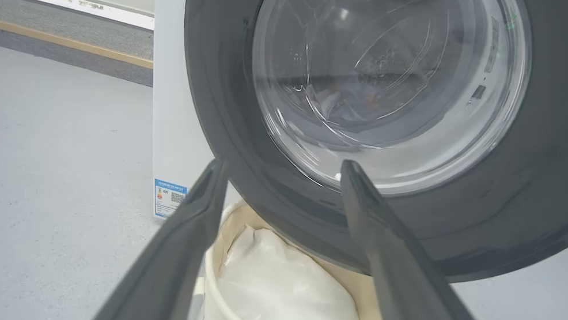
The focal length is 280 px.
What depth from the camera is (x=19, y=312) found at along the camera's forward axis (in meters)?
0.488

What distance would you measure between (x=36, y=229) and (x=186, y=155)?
381mm

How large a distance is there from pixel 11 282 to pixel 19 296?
0.036 m

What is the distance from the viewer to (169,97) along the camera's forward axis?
454 millimetres

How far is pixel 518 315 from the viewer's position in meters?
0.691

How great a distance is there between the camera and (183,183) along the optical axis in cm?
57.5

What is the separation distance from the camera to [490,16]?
342 millimetres

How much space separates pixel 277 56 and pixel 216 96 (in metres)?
0.110

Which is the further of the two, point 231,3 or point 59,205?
point 59,205

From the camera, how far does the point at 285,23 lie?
1.278 ft

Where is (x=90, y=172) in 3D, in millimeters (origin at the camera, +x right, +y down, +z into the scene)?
(-507, 33, 752)

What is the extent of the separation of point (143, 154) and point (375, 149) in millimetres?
674

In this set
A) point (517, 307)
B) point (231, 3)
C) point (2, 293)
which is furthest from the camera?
point (517, 307)

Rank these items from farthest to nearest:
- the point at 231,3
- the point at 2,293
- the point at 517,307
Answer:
1. the point at 517,307
2. the point at 2,293
3. the point at 231,3

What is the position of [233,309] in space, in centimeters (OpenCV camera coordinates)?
(-7.9, 23.3, 46.4)

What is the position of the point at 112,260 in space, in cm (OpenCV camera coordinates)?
(-34.6, 20.2, 59.2)

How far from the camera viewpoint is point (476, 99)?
408 mm

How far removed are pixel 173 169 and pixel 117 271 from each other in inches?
9.06

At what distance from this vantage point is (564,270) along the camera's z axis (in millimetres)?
845

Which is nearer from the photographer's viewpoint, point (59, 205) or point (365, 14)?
point (365, 14)

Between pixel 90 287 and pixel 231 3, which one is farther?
pixel 90 287

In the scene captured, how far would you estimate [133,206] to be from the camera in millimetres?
702

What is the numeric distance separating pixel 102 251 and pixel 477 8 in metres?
0.782
